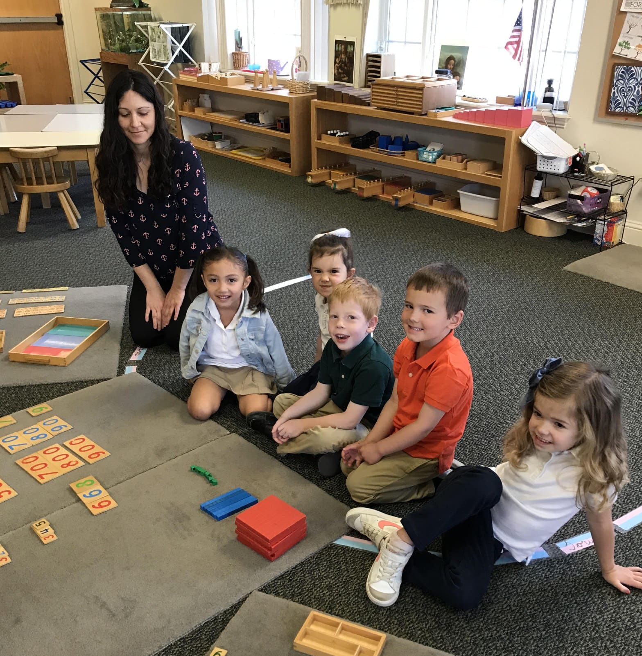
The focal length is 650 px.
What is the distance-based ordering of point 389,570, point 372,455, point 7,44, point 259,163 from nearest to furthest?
point 389,570 < point 372,455 < point 259,163 < point 7,44

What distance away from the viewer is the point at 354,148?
15.3 feet

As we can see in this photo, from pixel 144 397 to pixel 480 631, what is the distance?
138 centimetres

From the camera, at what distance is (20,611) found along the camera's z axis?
1424 millimetres

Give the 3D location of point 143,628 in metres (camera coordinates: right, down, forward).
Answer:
(-0.38, 0.64, 1.39)

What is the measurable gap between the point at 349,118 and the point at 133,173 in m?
2.93

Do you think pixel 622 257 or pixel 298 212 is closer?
pixel 622 257

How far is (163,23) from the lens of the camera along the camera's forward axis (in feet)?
19.9

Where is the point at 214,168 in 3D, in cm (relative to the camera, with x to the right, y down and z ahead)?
(-92, -137, 556)

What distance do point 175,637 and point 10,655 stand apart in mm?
331

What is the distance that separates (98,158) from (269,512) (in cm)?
156

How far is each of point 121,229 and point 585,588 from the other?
2.07m

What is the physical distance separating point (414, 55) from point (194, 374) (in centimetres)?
340

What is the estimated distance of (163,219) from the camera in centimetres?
258

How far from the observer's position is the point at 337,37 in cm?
497

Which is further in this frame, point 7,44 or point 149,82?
point 7,44

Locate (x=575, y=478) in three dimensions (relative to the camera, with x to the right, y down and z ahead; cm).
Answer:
(54, 32, 138)

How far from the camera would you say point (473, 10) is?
4.16m

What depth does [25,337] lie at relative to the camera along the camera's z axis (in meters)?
2.72

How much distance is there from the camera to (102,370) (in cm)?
248

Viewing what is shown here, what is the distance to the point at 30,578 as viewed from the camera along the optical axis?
1517 mm

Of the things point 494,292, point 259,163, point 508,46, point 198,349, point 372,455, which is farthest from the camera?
point 259,163

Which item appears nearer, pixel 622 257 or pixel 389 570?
pixel 389 570
